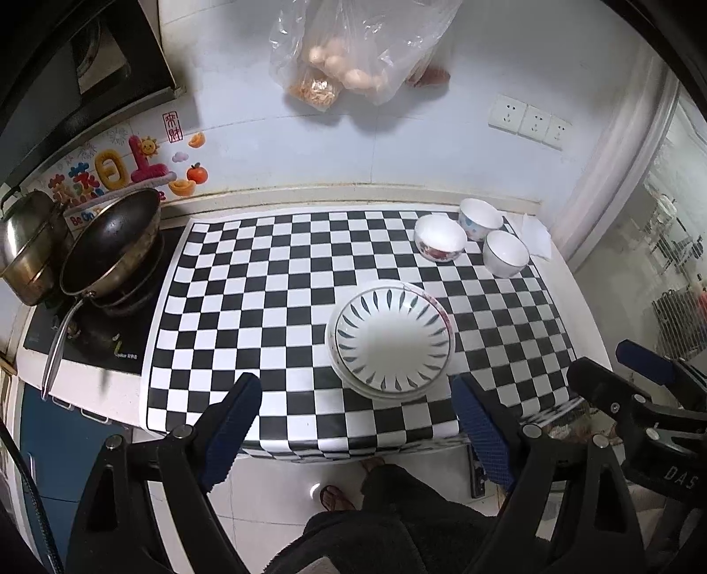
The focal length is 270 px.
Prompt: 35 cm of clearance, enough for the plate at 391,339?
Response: yes

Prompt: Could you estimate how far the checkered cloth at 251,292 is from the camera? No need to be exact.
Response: approximately 47 cm

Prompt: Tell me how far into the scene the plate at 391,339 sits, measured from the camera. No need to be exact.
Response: approximately 41 cm

